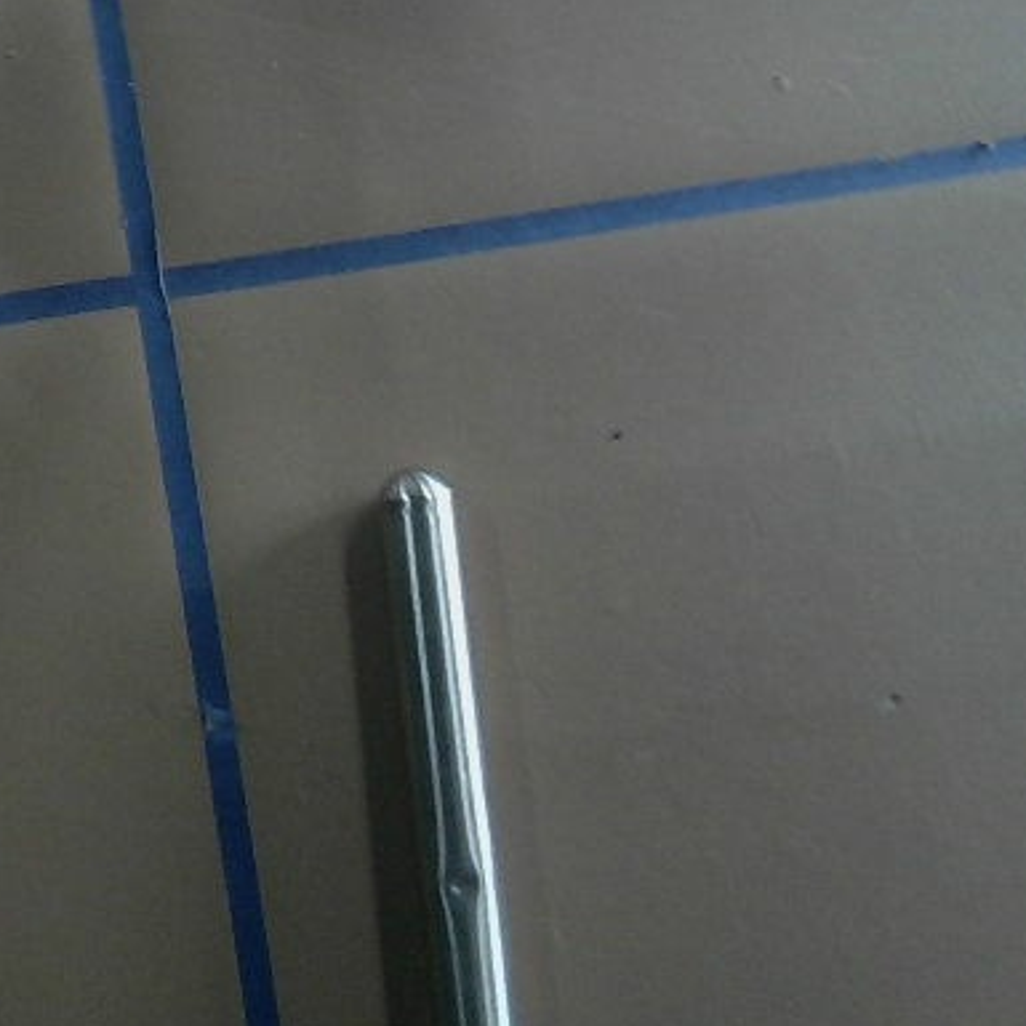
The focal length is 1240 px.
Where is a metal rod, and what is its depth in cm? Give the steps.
Position in the image: (427, 584)
Opposite edges: (414, 760), (480, 752)
Size in pixels = √((480 − 414)² + (760 − 752)²) = 66 px
Physical size ≈ 2.0 cm
Distance = focal length × physical size / size in pixels = 1240 × 2.0 / 66 = 37.6 cm
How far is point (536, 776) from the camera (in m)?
0.38
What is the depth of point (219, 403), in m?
0.39
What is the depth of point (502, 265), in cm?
38.8
